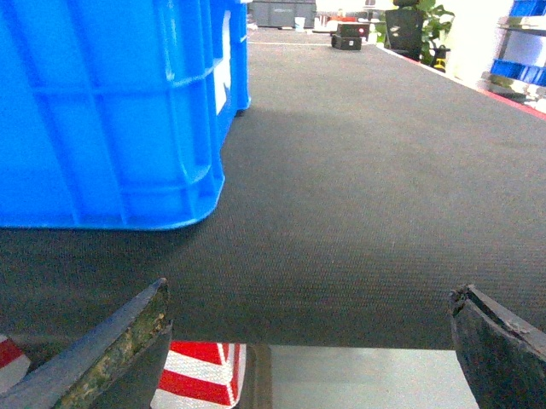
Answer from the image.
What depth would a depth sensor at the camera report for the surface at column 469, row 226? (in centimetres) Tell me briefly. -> About 24.8cm.
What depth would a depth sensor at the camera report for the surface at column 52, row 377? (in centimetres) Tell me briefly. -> About 6.2cm.
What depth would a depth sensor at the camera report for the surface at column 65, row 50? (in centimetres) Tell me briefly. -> About 16.0cm.
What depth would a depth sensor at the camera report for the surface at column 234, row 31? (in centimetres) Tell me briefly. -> About 36.5cm.
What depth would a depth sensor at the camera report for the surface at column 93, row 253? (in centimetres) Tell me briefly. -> About 20.6cm.
